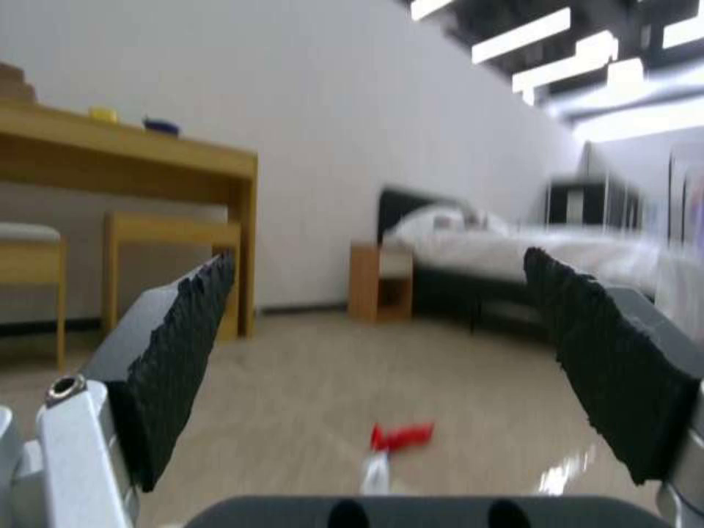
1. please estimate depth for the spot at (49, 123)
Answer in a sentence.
It's about 1.44 m away.
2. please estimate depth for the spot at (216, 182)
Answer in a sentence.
It's about 2.03 m away.
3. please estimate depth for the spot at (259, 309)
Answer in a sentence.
It's about 2.44 m away.
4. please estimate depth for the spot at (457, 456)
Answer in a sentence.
It's about 0.98 m away.
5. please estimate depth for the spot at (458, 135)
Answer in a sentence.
It's about 3.76 m away.
